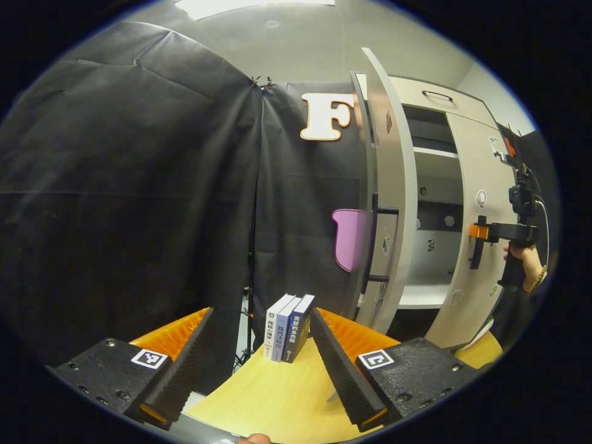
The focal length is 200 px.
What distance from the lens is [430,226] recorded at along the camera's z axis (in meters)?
0.60

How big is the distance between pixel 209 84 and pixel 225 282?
0.84 m

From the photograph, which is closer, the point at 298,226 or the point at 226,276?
the point at 226,276

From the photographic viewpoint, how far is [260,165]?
2.629 feet

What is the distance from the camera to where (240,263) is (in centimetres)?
74.7

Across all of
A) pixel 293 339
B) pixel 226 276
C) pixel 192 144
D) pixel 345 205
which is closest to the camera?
pixel 192 144

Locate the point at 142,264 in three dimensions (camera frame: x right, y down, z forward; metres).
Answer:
(-0.371, 0.119, 0.366)

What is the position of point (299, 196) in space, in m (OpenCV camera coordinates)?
(0.016, -0.124, 0.837)

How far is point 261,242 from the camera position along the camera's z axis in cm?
81.9

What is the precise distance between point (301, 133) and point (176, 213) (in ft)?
2.23

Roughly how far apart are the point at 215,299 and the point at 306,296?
1.127ft

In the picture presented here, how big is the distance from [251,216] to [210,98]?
55.5cm

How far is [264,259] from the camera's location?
2.702 ft

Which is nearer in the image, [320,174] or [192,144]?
[192,144]

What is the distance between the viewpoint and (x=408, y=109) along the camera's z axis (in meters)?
0.40

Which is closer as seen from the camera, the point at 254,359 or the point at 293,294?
the point at 254,359

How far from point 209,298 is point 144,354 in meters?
0.67

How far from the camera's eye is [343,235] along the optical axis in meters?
0.82

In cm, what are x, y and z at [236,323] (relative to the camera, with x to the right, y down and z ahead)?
(-24.8, 51.5, 74.1)

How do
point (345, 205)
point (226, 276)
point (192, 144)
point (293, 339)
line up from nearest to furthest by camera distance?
point (192, 144) < point (293, 339) < point (226, 276) < point (345, 205)

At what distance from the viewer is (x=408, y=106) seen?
0.38 meters

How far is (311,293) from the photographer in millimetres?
867

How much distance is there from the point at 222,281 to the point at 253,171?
513 millimetres
